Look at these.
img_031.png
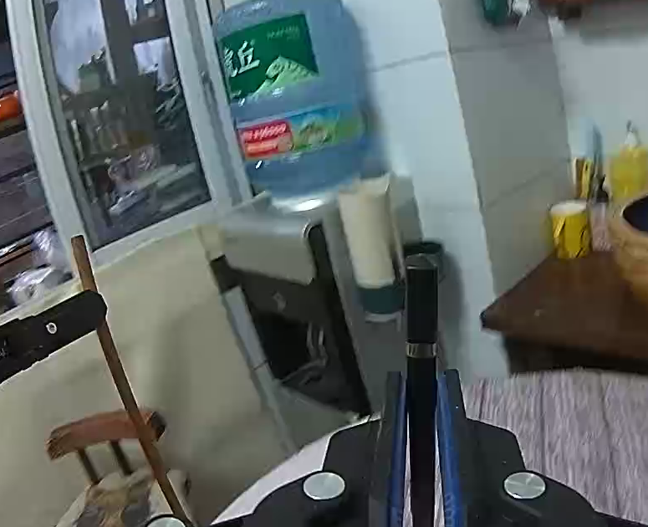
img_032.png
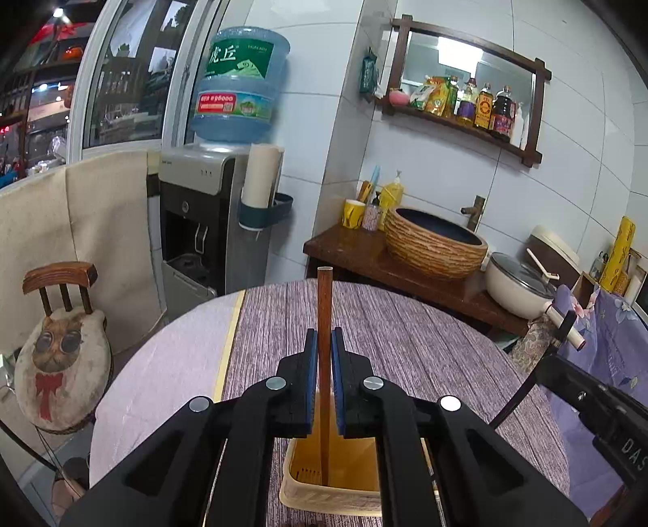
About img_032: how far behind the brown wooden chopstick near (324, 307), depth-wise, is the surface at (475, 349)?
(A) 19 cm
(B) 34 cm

B

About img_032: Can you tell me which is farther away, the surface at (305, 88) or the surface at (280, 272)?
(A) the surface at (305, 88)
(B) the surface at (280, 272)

B

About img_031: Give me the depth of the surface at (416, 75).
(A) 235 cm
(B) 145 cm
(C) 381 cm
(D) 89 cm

D

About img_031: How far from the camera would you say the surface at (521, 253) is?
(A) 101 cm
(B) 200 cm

A

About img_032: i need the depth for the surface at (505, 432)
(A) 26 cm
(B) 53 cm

A

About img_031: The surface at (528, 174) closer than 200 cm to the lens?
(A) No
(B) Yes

B

